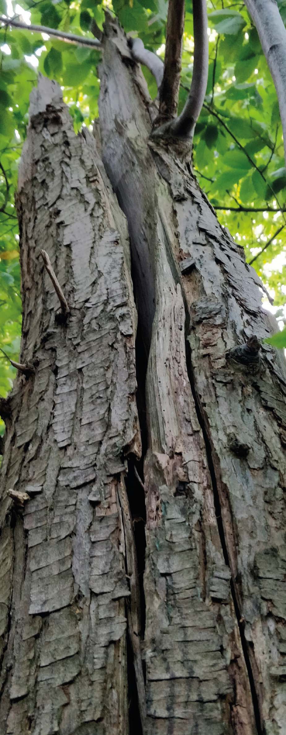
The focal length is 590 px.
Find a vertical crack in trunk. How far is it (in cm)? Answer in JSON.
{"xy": [140, 556], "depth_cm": 71.7}
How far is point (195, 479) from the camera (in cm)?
72.1
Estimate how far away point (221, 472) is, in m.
0.725
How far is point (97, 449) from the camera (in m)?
0.763
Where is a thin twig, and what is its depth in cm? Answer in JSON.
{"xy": [214, 69], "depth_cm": 144.0}
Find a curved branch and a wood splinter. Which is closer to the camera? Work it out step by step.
Curved branch: at (147, 59), depth ≈ 150.2 cm
Wood splinter: at (55, 283), depth ≈ 86.8 cm
Comparison: 86.8 < 150.2
Closer to the camera: wood splinter
